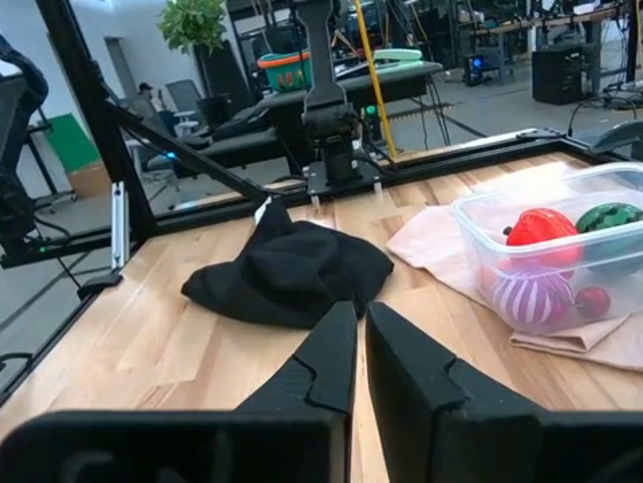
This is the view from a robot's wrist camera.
Checking: how far is point (2,176) from my camera right now (millimetres)? A rough figure will do. Just the number.
675
Which of these two is further from the camera: point (596,298), point (379,342)?
point (596,298)
For point (264,146) and point (121,222), which is farther from the camera?
point (264,146)
Which one is deeper in the image, point (370,444) or point (426,173)?
point (426,173)
How far apart, point to point, are point (370,444) and point (121,222) (millimetres)? A rough figure will do. Just the number.
556
Estimate the distance that separates point (426,173) and point (596,298). Use millimetres. A rough figure will do. Just the number.
459
